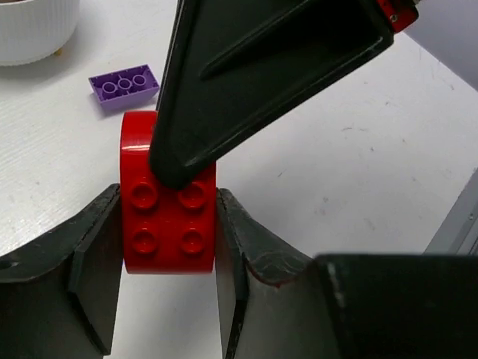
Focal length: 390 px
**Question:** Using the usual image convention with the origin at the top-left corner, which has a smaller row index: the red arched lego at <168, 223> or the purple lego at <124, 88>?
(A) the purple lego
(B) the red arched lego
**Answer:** (A)

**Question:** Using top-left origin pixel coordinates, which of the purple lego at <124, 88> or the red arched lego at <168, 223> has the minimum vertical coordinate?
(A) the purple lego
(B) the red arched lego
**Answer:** (A)

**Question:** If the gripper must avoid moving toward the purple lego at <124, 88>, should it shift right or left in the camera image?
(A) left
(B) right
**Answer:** (B)

